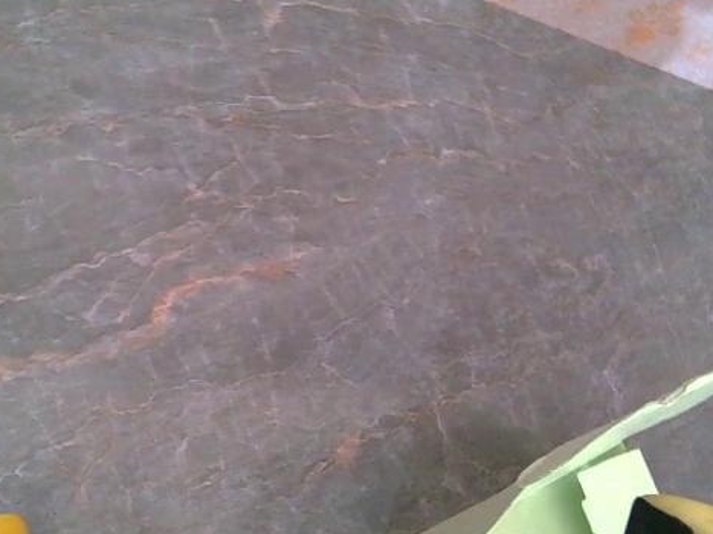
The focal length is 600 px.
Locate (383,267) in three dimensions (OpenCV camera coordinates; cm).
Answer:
(1.5, 0.1, 34.8)

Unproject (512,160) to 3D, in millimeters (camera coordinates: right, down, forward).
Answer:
(110, -74, 438)

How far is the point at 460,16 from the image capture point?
1.535 ft

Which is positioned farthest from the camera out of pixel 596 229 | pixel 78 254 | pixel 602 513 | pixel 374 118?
pixel 596 229

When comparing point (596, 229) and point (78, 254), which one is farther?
point (596, 229)

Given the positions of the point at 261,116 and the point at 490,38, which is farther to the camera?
the point at 490,38

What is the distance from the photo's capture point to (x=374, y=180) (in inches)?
14.48

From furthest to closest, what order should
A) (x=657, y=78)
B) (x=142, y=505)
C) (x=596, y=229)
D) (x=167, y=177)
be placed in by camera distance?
(x=657, y=78)
(x=596, y=229)
(x=167, y=177)
(x=142, y=505)

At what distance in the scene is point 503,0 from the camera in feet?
1.625

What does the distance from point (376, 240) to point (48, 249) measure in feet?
0.576

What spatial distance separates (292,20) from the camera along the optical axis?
1.250 ft

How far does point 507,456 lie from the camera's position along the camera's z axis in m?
0.344

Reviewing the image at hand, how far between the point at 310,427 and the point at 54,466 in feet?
0.384

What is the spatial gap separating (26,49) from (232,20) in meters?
0.118

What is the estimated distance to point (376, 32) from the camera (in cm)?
41.5

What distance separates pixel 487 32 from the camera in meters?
0.477

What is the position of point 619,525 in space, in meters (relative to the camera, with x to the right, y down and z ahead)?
(0.141, 0.139, 0.321)

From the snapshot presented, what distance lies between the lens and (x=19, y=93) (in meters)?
0.278

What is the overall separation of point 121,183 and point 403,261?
0.533 feet

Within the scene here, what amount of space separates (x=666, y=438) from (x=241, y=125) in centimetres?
34.8

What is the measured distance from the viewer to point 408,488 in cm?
30.5

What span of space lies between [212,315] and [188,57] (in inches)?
5.85
